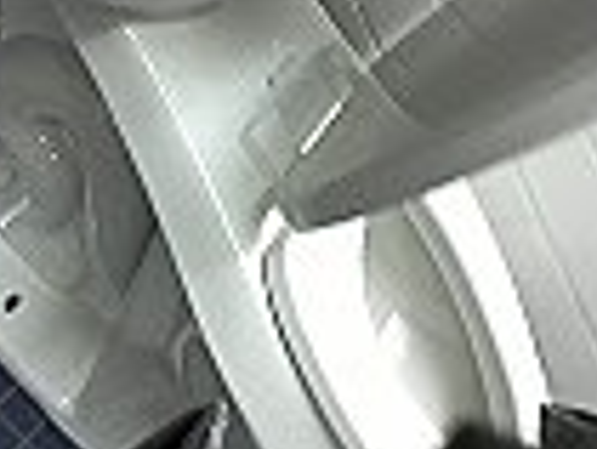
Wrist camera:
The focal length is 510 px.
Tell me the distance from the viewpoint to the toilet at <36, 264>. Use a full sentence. The toilet at <36, 264> lies at roughly 56.2 centimetres from the camera.
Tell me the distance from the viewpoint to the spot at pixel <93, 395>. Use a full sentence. The spot at pixel <93, 395> lies at roughly 60.1 centimetres from the camera.
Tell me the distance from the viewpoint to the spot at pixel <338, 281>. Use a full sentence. The spot at pixel <338, 281> lies at roughly 31.5 centimetres from the camera.
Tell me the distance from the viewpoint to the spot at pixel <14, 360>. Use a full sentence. The spot at pixel <14, 360> lies at roughly 55.5 centimetres from the camera.
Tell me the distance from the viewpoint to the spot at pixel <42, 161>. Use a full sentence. The spot at pixel <42, 161> lies at roughly 45.5 centimetres from the camera.
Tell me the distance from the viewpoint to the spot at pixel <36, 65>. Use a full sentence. The spot at pixel <36, 65> lies at roughly 39.9 centimetres from the camera.
